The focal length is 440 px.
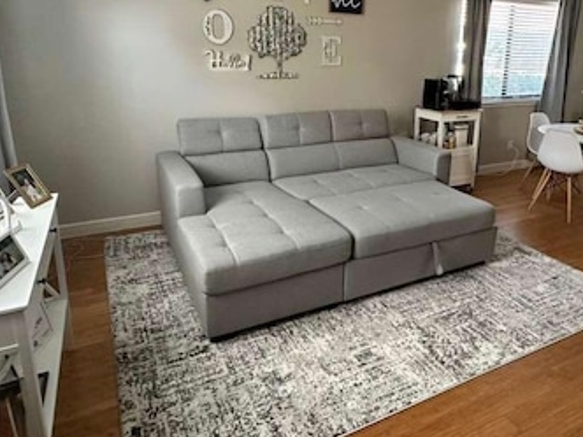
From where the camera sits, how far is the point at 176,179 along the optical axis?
278 cm

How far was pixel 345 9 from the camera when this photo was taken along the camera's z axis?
3.66 metres

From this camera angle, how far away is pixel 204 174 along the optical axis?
10.6 ft

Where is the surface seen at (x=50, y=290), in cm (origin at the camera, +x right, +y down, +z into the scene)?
(-111, 30, 228)

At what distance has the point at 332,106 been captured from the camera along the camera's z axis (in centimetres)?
397

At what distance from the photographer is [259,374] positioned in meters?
2.13

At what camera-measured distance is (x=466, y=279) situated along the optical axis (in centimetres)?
281

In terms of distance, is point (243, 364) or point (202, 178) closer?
point (243, 364)

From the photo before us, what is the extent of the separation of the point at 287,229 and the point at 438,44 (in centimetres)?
297

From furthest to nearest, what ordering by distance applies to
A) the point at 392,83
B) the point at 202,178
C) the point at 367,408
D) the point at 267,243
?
the point at 392,83 > the point at 202,178 > the point at 267,243 > the point at 367,408

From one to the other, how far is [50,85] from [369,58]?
2.60m

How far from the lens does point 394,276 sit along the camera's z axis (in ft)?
8.71

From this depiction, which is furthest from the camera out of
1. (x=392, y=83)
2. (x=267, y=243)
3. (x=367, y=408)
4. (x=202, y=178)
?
(x=392, y=83)

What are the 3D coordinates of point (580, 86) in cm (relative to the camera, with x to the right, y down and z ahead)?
(382, -174, 518)

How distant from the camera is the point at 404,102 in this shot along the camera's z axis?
4297mm

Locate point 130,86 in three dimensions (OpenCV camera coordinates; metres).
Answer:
(-1.17, -1.01, 3.32)

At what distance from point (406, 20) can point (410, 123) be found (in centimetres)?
105

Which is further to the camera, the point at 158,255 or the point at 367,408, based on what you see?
the point at 158,255

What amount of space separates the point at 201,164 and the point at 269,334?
1410mm

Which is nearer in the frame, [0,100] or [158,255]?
[0,100]

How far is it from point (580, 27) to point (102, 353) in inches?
234

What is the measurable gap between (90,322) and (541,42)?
533cm

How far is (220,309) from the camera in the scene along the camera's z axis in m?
2.27
